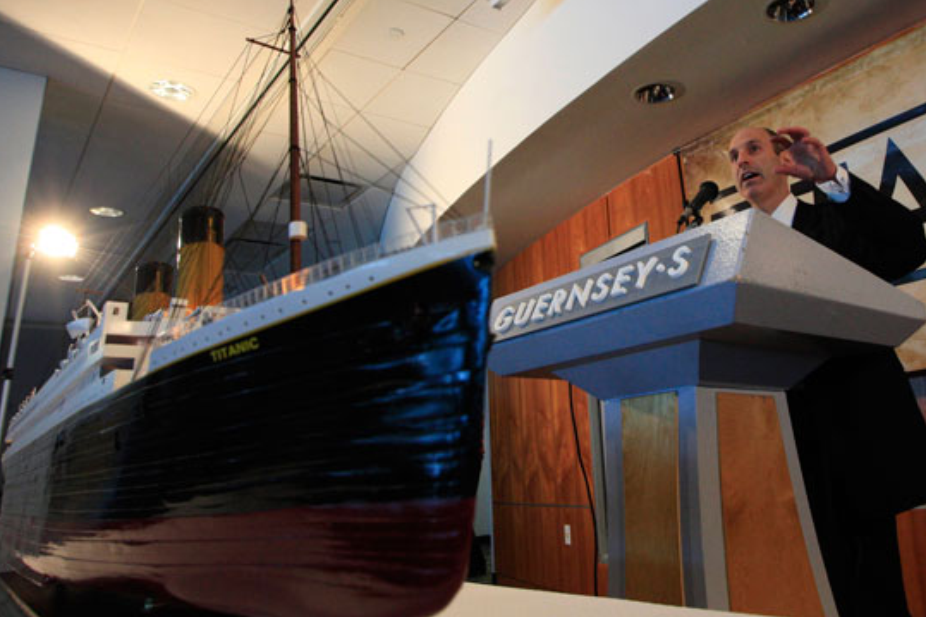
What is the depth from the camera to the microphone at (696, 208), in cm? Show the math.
Edges: (712, 180), (681, 231)
Physical span parallel to the image plane ≈ 11.2 cm
Apparent span = √((712 - 681)² + (231 - 180)²) = 60 px
Focal length ≈ 620 px
Distance = focal length × physical span / apparent span = 620 × 11.2 / 60 = 115.7 cm
